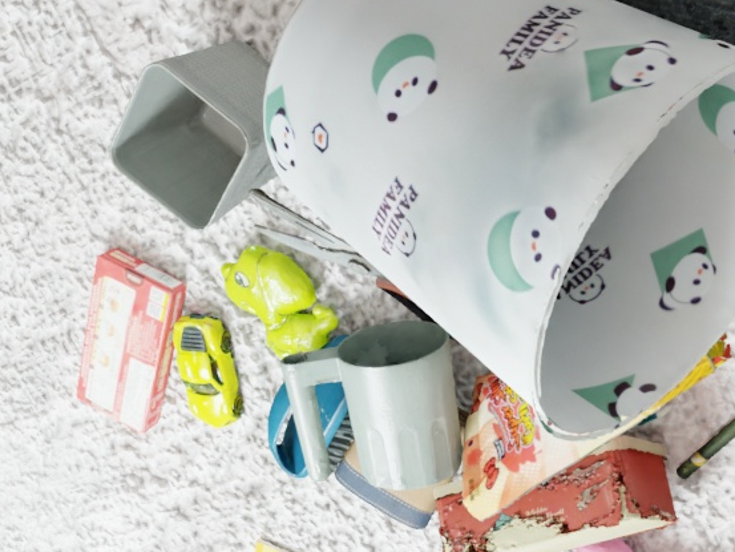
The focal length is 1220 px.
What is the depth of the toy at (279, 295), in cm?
96.7
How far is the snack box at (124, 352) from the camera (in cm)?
105.5
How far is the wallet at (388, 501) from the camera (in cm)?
98.8
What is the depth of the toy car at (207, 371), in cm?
103.4
